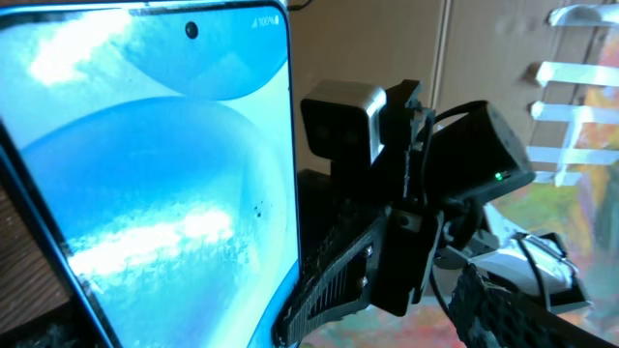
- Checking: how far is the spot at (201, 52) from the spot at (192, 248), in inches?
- 1.9 inches
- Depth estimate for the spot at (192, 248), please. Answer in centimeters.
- 8.0 centimeters
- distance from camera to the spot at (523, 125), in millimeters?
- 937 millimeters
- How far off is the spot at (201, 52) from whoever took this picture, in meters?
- 0.072 meters
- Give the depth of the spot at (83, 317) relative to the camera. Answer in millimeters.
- 64 millimeters
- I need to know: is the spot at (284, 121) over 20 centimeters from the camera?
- nope
